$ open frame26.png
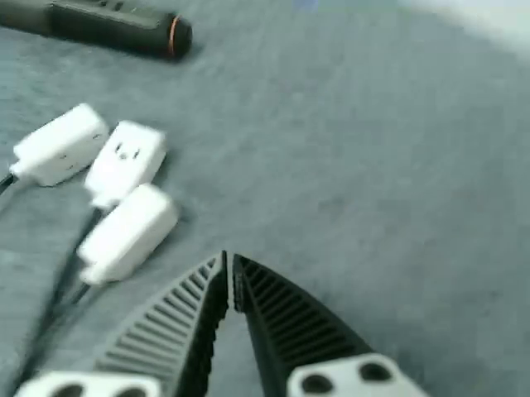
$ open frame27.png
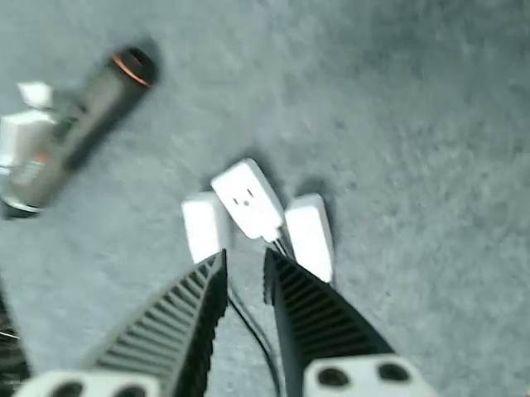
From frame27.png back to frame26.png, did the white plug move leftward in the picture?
yes

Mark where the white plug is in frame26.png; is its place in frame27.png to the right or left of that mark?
right

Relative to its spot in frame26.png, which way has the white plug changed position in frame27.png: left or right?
right

